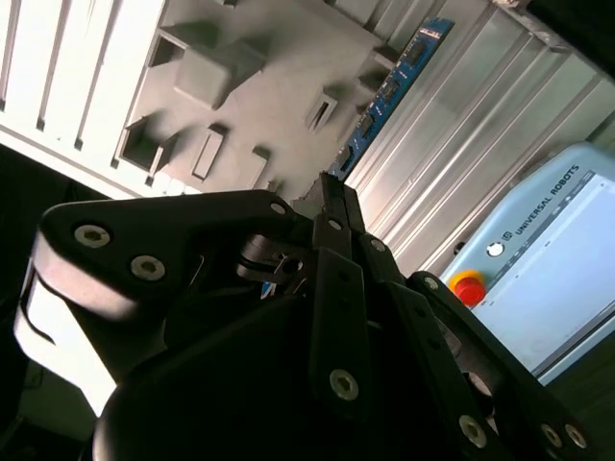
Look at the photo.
The nearer to the camera, of the tray seen at (260, 107) and the point at (73, 208), is the point at (73, 208).
The additional distance from the camera to the point at (34, 77), beyond the point at (540, 428), is 11.0 inches.
The straight-line distance between the tray seen at (260, 107) and the point at (273, 347) is 12.4 inches.
Checking the point at (348, 101) against the point at (155, 265), the one with less depth is the point at (155, 265).
Judging by eye, the point at (273, 347) is 2.9 inches from the camera.
Judging by eye, the point at (190, 376) is 2.4 inches from the camera.
